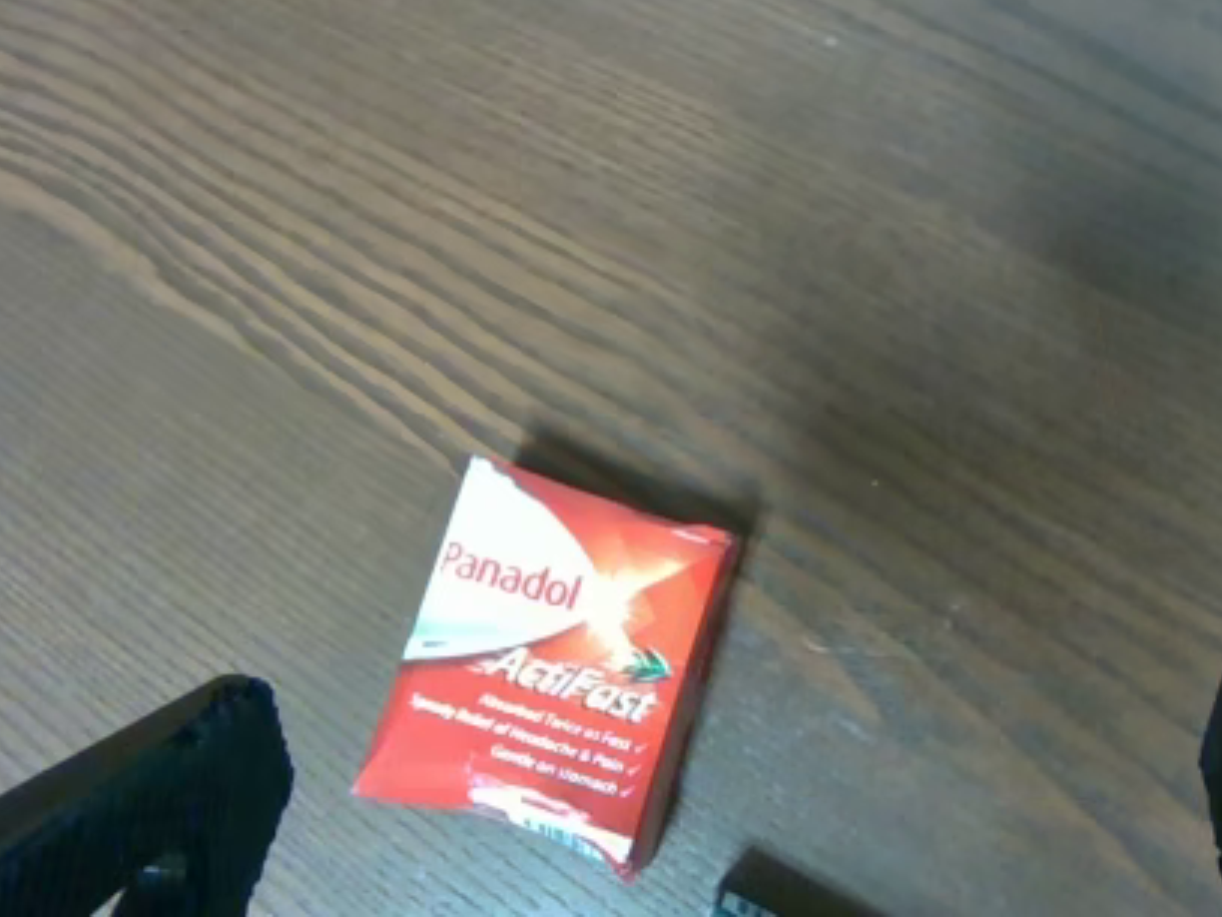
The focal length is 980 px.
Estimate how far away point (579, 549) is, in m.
0.241
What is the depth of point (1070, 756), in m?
0.248
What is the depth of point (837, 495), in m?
0.274
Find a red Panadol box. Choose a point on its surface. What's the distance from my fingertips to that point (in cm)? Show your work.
Where the fingertips would meet: at (711, 724), depth ≈ 9.5 cm
Red Panadol box: at (537, 720), depth ≈ 22.6 cm
Ahead = object depth - fingertip depth = 22.6 - 9.5 = 13.1 cm
Right of the fingertips ≈ -4.2 cm
Down from the fingertips ≈ 4.6 cm
Distance = sqrt(ahead^2 + right^2 + down^2) = sqrt(13.1^2 + (-4.2)^2 + 4.6^2) = 14.5 cm
